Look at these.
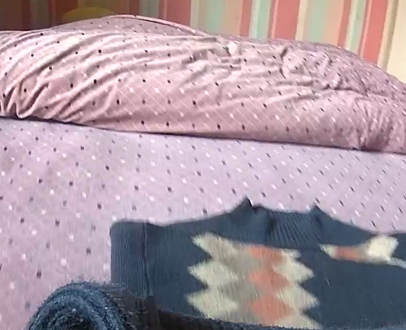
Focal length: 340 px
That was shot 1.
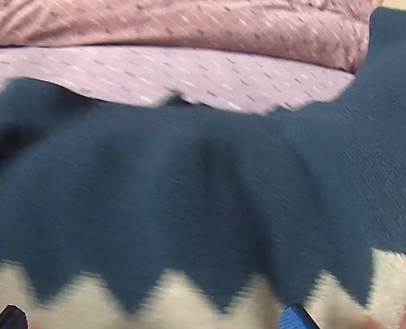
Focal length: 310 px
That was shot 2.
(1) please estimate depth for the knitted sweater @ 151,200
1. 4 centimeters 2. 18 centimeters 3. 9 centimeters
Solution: 2
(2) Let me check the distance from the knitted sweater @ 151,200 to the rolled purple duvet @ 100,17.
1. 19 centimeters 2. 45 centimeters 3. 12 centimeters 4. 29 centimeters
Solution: 2
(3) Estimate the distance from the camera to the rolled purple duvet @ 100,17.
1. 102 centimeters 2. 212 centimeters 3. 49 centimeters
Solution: 3
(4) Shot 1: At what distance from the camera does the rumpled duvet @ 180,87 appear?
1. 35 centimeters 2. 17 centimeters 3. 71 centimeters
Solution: 3
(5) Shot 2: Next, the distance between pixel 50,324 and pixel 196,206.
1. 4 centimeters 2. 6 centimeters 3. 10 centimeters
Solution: 3
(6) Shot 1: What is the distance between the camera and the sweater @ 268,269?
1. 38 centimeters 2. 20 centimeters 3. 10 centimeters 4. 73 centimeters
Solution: 1
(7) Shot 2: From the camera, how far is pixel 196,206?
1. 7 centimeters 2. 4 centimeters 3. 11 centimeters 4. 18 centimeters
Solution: 4
